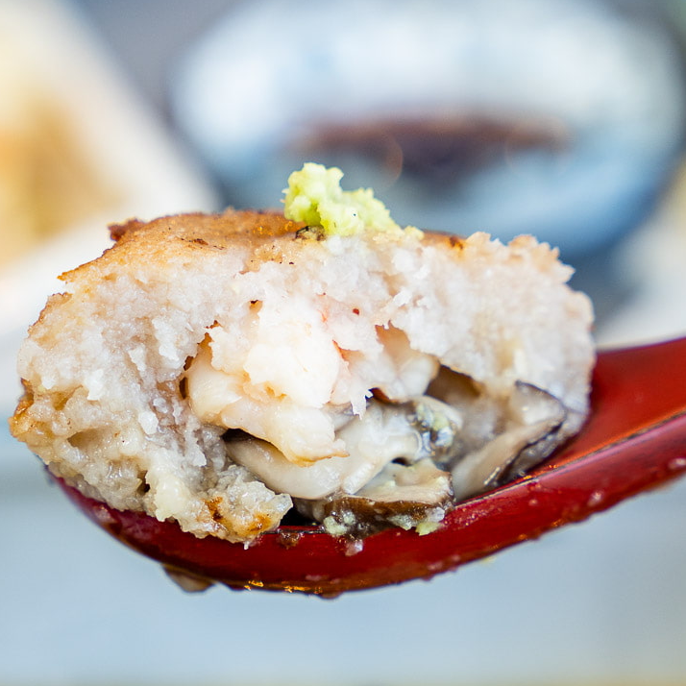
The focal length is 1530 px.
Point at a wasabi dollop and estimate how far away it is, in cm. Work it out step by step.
Pixel: (333, 205)
Edge pixels: (287, 185), (400, 229)
Size in the image = sqrt((400 - 287)^2 + (229 - 185)^2) = 121 px
True size: about 1.1 cm
Depth = focal length * true size / size in the image = 1530 * 1.1 / 121 = 13.9 cm
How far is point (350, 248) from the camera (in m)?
0.145
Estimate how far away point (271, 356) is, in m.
0.139
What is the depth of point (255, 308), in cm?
14.1
